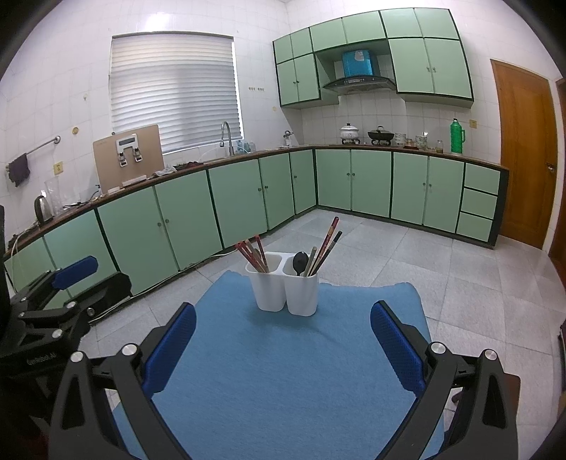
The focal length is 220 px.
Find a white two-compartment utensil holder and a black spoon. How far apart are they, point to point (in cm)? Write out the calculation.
White two-compartment utensil holder: at (276, 286), depth: about 44.7 cm
Black spoon: at (301, 257), depth: about 46.7 cm
Difference in the image plane: about 8.0 cm
Depth difference = 46.7 - 44.7 = 2.0 cm
Distance = sqrt(difference in the image plane^2 + depth difference^2) = sqrt(8.0^2 + 2.0^2) = 8.2 cm
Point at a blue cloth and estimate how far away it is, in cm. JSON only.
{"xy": [260, 385], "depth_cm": 31.9}
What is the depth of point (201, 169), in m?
1.471
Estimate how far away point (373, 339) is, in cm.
38.0
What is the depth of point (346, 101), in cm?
230.7
